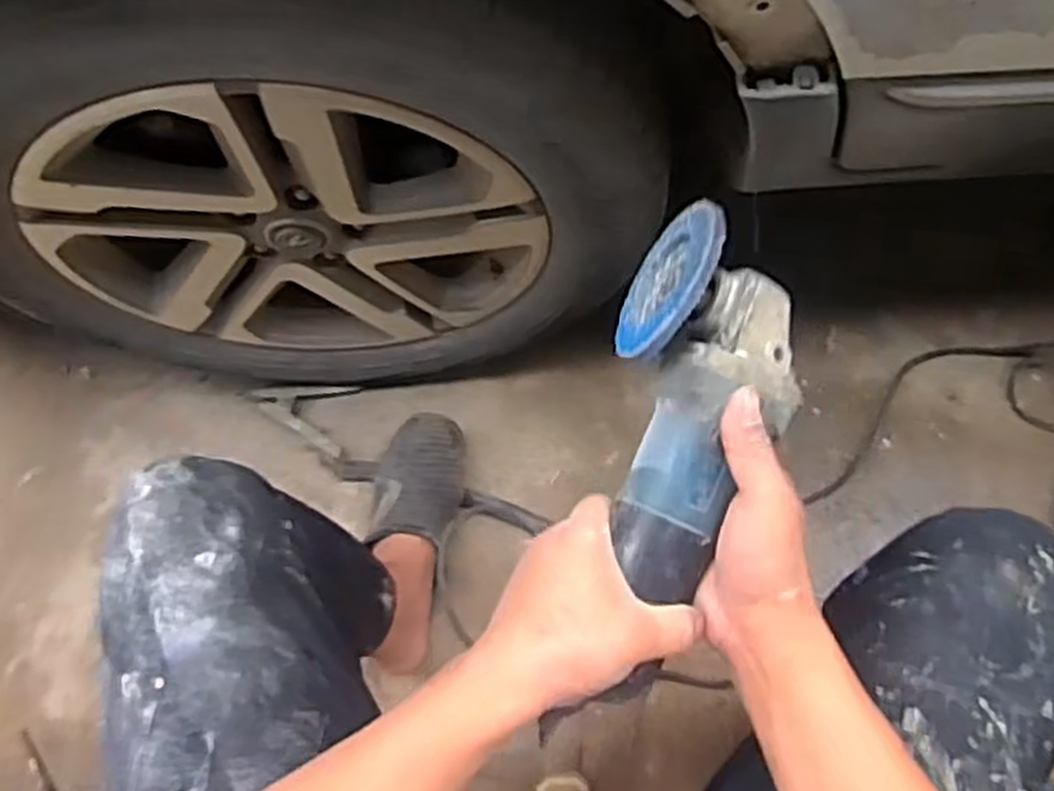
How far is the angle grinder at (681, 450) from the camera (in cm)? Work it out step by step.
Opposite edges: (698, 199), (691, 601)
Actual size: about 24.0 cm
Apparent size = sqrt((698 - 691)^2 + (601 - 199)^2) = 402 px
Focal length: about 900 px
Depth = focal length * actual size / apparent size = 900 * 24.0 / 402 = 53.7 cm
